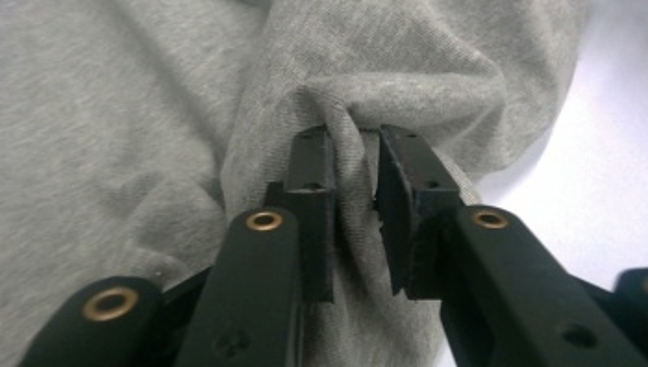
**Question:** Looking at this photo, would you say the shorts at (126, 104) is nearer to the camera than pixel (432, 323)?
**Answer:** No

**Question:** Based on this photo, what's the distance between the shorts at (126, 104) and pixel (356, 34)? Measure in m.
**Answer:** They're about 0.084 m apart.

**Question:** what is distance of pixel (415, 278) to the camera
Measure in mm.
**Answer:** It's roughly 84 mm from the lens.

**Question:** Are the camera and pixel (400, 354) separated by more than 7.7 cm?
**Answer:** Yes

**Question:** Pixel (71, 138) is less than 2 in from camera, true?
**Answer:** No

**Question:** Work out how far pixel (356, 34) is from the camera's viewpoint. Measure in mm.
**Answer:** Depth: 130 mm.

